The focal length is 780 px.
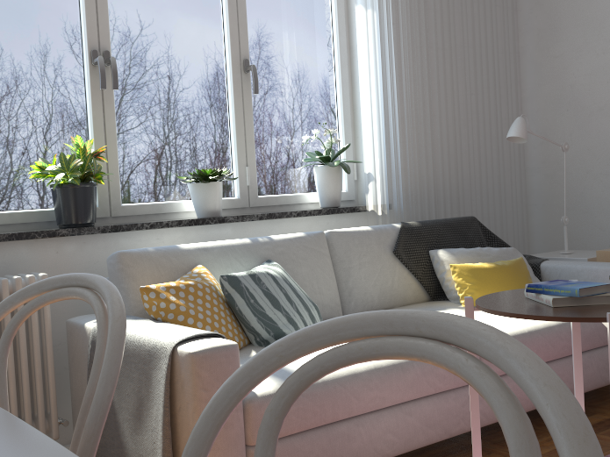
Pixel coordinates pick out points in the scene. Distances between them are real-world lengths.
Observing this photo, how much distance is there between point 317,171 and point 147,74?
1.02 metres

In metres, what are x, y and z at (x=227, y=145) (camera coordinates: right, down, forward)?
(-0.39, -0.42, 3.89)

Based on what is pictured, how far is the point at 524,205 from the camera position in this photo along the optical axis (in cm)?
496

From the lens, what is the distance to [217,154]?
12.6 ft

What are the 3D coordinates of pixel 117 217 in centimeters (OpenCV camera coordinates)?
(-85, -5, 348)

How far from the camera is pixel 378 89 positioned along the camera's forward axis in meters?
4.07

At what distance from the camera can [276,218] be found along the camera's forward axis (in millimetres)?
3714

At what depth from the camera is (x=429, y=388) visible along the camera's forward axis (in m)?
2.75

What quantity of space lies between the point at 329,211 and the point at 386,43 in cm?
95

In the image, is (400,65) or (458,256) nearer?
(458,256)

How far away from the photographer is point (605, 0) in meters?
4.48

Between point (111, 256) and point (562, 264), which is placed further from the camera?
point (562, 264)

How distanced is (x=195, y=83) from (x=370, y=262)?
3.98 feet

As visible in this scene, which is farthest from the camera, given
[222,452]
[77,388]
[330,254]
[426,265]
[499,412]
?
[426,265]

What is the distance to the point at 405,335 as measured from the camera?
0.60 m

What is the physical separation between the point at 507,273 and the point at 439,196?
0.90 m

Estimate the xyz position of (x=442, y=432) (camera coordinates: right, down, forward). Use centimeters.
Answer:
(48, 72, 279)

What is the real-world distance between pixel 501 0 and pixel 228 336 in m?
2.97

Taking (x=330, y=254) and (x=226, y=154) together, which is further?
(x=226, y=154)

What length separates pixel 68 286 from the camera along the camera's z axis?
1.11 metres

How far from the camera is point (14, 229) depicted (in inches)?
125

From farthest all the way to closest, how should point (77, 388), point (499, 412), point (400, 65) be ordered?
point (400, 65)
point (77, 388)
point (499, 412)

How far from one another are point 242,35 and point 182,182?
0.83m
